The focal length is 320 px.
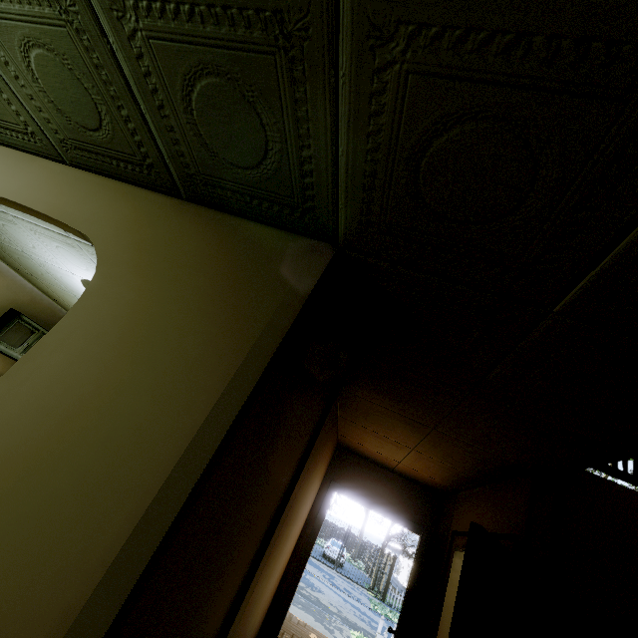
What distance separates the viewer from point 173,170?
174cm

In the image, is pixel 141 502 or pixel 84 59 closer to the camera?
pixel 141 502

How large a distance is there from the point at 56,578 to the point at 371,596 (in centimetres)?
2573

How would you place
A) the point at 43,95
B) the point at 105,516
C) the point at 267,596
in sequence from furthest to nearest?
1. the point at 267,596
2. the point at 43,95
3. the point at 105,516

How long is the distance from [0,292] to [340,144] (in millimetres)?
7974

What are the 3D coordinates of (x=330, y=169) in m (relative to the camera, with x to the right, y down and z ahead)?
(0.05, -0.61, 1.30)

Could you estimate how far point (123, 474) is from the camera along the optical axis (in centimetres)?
111

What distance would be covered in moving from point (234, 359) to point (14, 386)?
908 mm

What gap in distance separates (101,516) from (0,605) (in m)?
0.31

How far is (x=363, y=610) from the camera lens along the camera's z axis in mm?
15656

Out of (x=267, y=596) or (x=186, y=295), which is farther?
(x=267, y=596)

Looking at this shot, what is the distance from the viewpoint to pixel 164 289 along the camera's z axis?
61.1 inches

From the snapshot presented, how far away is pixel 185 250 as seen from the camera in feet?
5.54

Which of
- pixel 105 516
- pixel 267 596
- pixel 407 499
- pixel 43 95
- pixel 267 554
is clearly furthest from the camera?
pixel 407 499

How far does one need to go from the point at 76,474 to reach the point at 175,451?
0.35 m

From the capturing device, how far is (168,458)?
44.5 inches

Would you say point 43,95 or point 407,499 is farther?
point 407,499

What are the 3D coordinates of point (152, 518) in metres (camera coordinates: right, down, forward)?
(-0.54, 0.65, 1.03)

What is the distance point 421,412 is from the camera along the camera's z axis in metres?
2.88

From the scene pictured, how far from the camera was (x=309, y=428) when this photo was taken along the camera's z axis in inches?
104

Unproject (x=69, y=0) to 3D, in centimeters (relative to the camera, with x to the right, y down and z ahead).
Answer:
(-95, -122, 122)

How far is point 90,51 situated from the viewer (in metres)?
1.36

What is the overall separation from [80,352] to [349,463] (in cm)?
509
